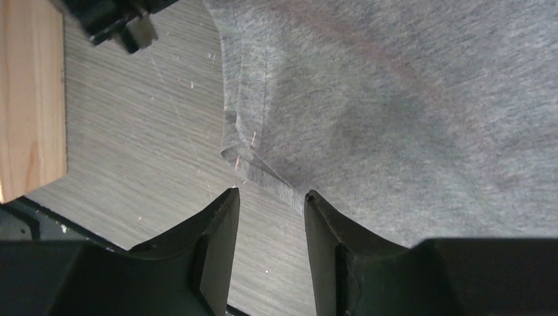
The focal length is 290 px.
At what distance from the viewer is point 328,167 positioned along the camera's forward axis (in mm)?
166

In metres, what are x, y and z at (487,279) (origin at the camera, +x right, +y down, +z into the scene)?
(0.024, 0.013, 0.032)

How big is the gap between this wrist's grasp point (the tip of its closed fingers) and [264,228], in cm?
5.9

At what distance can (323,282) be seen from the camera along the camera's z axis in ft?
0.301

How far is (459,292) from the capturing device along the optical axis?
31mm

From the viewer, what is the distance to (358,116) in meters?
0.149

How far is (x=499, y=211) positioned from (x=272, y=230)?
0.132 m

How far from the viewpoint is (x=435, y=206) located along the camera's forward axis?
156mm

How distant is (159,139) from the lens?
0.650 feet

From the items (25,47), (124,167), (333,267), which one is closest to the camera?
(333,267)

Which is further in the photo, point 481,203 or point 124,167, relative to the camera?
point 124,167

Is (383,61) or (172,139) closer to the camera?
(383,61)

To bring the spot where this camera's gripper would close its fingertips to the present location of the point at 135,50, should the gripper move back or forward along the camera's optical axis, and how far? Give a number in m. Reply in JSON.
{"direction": "back", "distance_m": 0.072}

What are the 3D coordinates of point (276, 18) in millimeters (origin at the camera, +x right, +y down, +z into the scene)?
(1, -72, 143)

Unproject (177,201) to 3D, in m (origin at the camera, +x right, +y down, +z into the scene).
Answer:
(-0.074, 0.031, 0.217)

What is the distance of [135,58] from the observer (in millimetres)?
179

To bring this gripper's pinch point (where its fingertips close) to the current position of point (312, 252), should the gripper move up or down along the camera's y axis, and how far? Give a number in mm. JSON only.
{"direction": "down", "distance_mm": 20}

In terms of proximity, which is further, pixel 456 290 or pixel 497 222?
pixel 497 222

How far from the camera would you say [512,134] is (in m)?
0.131

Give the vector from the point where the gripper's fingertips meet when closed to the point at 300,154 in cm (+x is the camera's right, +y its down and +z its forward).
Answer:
(1.8, -2.2, 1.9)

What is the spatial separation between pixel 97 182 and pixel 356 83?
0.220 metres

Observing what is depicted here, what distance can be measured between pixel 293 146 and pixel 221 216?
0.253ft

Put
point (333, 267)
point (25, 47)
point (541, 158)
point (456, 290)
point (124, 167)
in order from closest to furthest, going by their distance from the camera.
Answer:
point (456, 290) < point (333, 267) < point (541, 158) < point (25, 47) < point (124, 167)

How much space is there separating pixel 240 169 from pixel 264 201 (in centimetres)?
2.8

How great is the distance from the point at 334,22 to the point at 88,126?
192 millimetres

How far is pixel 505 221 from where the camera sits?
0.483 ft
